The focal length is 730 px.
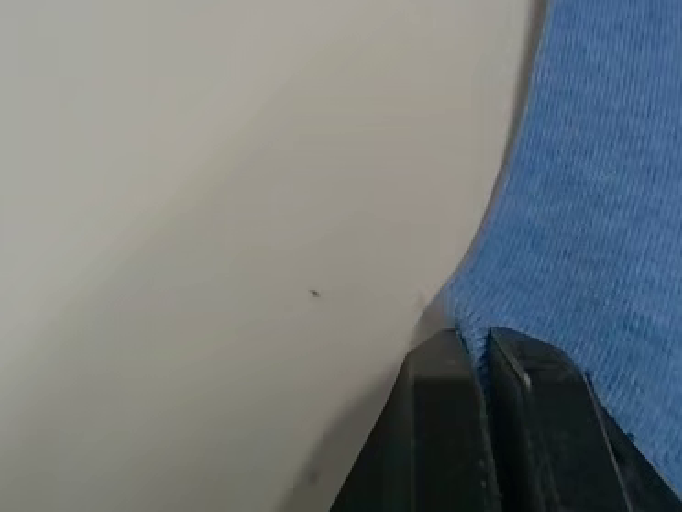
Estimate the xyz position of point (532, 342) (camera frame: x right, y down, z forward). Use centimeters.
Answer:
(2.3, 1.0, 8.6)

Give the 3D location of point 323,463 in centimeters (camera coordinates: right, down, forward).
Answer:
(-0.2, 2.9, 10.0)

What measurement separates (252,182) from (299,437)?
4.4cm

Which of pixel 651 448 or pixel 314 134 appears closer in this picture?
pixel 651 448

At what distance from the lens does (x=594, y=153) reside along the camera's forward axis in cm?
12.0

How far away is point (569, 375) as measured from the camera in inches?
2.99

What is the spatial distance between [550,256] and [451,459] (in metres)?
0.054

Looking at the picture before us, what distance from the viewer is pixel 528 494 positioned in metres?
0.063

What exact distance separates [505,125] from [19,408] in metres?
0.091

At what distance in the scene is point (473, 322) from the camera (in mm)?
105

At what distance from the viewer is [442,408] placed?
0.233 feet

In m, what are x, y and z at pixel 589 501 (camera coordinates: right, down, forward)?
(0.021, 0.021, 0.060)

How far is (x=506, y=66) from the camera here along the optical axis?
140 millimetres

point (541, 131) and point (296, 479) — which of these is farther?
point (541, 131)

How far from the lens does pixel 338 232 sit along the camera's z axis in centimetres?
11.8

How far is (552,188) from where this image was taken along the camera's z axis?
117mm

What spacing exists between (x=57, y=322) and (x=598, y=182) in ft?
0.283

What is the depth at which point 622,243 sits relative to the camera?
0.110 metres

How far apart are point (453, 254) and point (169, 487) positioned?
0.177ft

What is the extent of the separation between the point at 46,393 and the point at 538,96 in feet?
0.304

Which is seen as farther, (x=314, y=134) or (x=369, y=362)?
(x=314, y=134)
